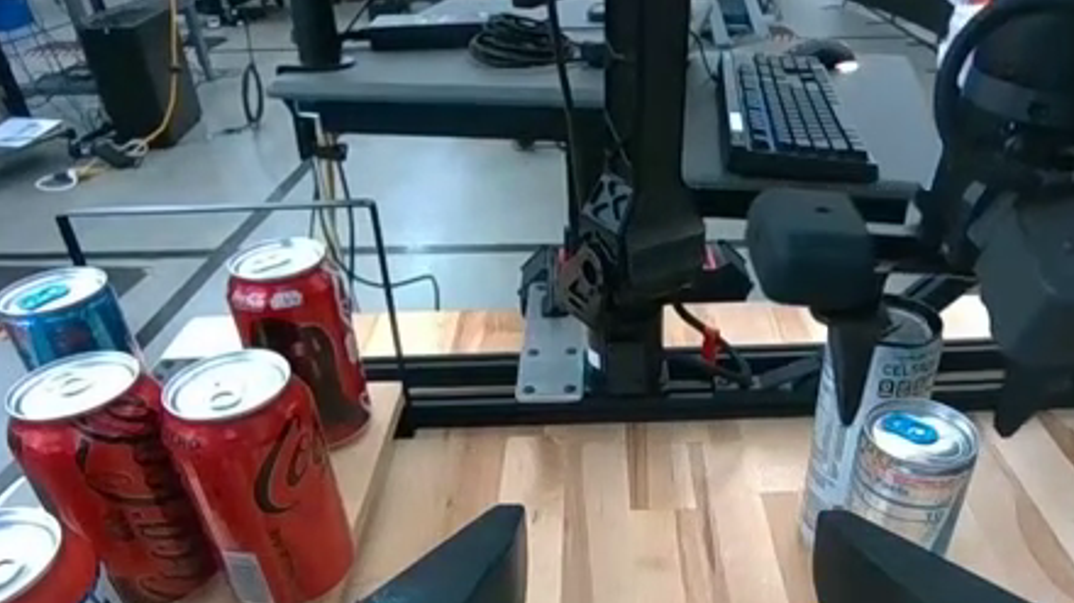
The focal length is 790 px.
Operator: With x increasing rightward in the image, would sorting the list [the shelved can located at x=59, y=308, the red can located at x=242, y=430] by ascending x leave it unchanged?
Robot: Yes.
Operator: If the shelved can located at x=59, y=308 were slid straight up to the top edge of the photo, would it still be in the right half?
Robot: No.
